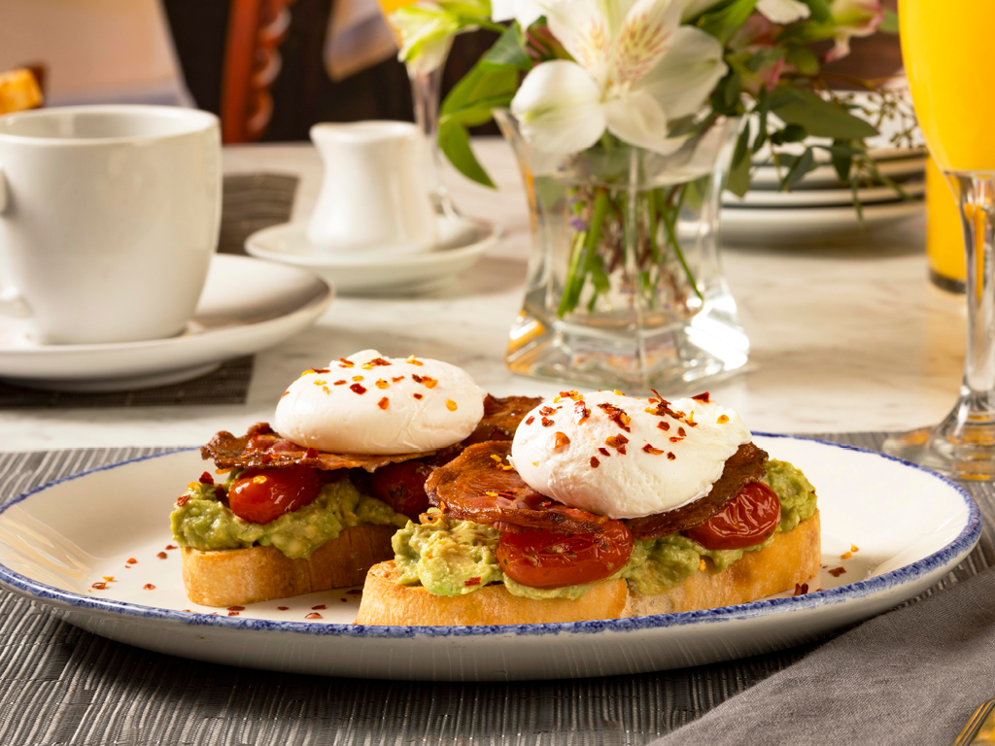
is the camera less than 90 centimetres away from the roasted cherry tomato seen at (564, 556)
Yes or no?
Yes
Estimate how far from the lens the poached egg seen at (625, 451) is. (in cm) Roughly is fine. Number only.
49
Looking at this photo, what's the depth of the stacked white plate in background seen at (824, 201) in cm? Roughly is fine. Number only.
95
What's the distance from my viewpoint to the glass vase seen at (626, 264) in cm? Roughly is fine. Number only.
74
